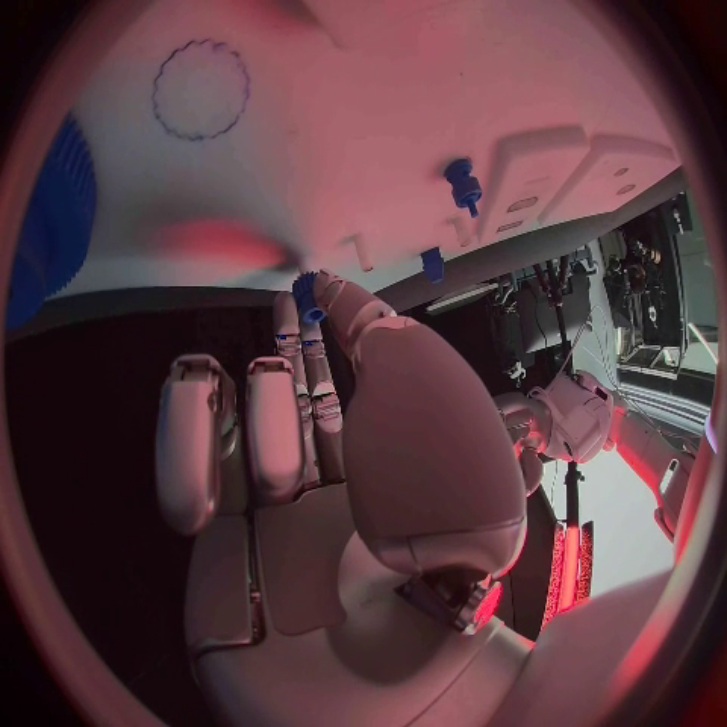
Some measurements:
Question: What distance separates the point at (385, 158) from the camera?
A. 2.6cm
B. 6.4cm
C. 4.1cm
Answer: B

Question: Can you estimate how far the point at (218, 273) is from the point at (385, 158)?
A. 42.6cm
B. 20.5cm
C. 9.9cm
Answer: C

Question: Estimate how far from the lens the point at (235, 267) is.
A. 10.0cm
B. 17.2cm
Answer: A

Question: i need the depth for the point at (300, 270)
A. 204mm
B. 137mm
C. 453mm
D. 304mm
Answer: B

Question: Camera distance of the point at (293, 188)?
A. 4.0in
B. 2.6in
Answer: B

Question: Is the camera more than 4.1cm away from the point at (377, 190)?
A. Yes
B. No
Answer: A

